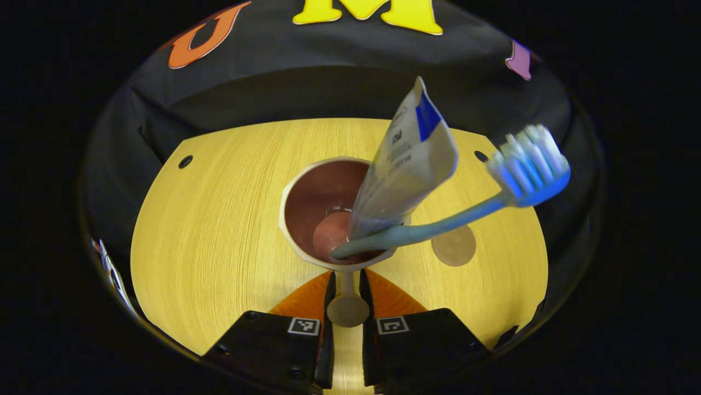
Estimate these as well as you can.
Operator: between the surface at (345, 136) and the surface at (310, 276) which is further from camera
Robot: the surface at (345, 136)
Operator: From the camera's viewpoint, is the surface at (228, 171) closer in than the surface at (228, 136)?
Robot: yep
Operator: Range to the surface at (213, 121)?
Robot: 331 mm
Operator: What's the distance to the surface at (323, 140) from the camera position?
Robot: 369 mm
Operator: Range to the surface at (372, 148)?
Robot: 360 mm
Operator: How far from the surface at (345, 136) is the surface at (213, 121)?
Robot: 382 mm
